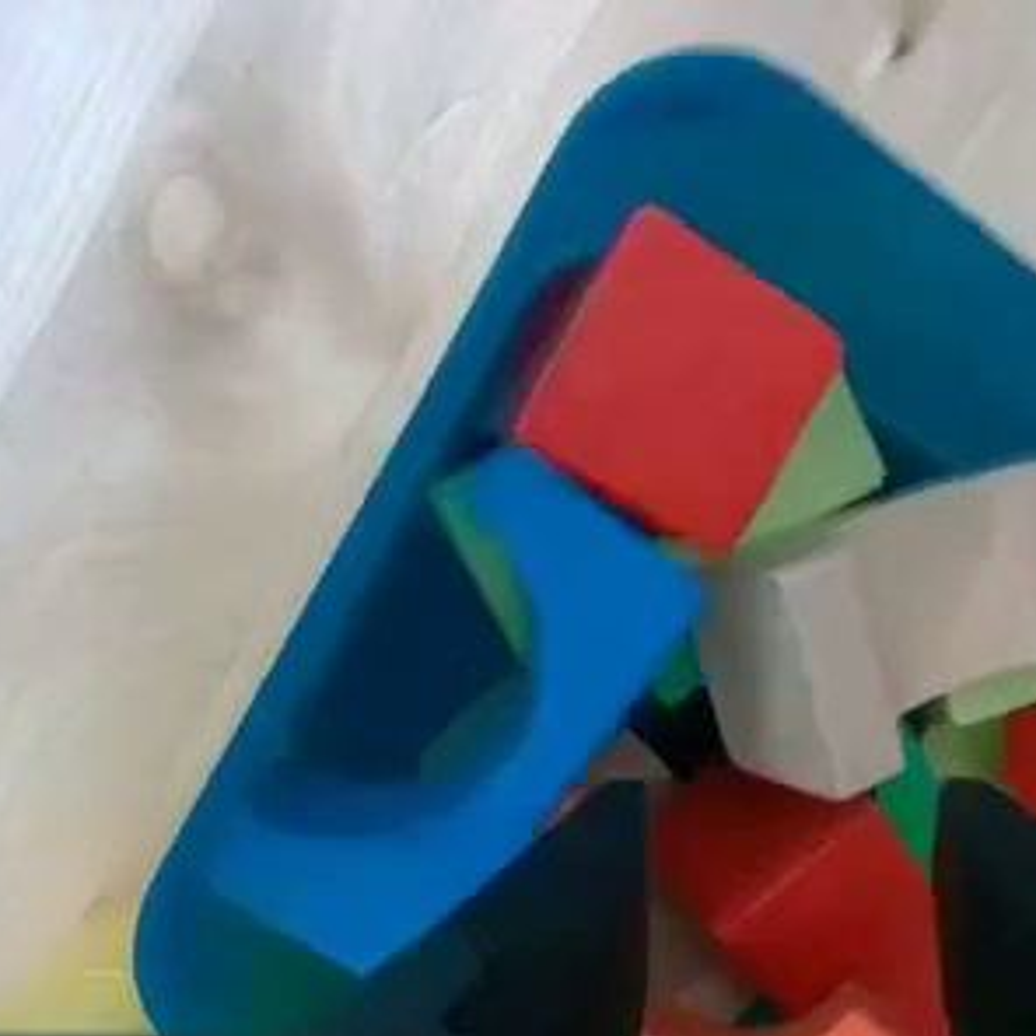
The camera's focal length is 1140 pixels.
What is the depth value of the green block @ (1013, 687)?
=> Around 7.2 in
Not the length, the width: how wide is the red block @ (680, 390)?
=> Around 1.1 in
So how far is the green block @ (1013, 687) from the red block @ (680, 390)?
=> Around 3.4 in
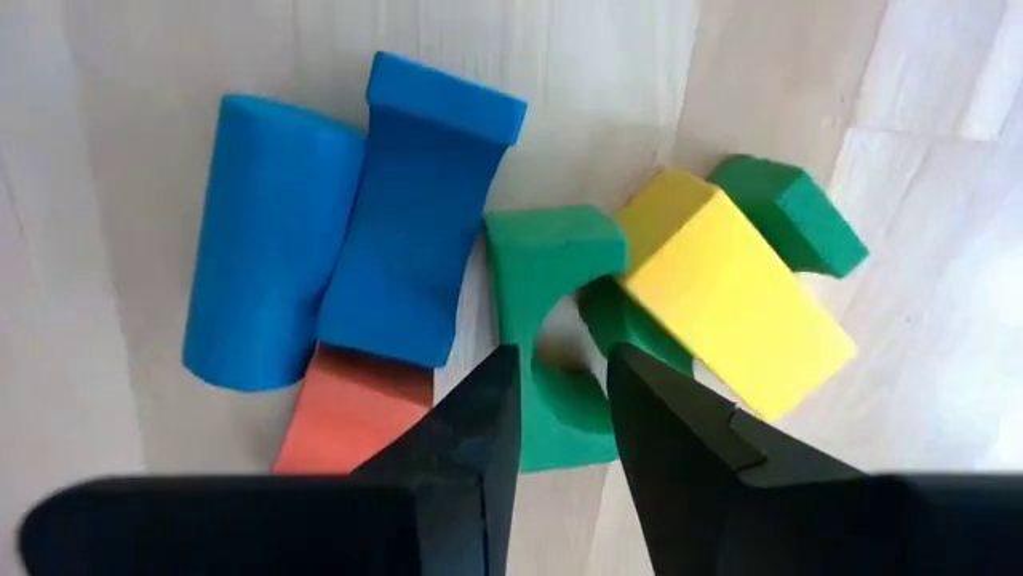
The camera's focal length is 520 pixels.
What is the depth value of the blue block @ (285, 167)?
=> Around 4.0 in
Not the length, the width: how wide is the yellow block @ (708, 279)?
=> Around 1.1 in
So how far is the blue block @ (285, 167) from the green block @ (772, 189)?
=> Around 4.0 in
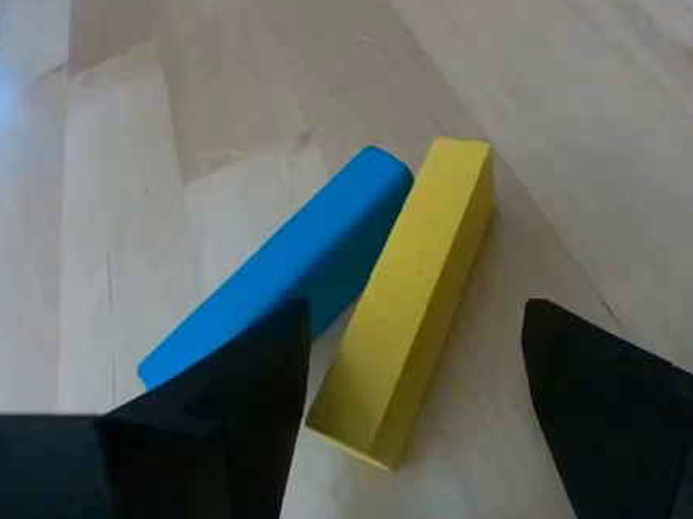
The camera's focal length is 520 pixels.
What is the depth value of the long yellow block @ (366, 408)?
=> Around 3.7 in
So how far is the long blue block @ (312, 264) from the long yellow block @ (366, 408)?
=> Around 1.3 in
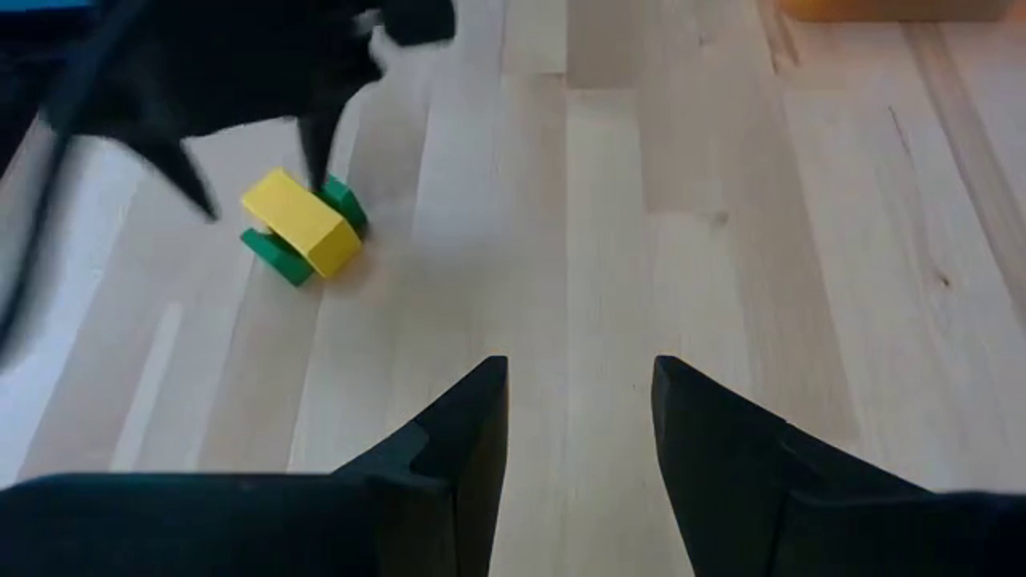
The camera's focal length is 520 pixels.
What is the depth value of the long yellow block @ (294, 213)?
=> Around 11.3 in
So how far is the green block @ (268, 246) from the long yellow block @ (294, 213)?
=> Around 0.9 in
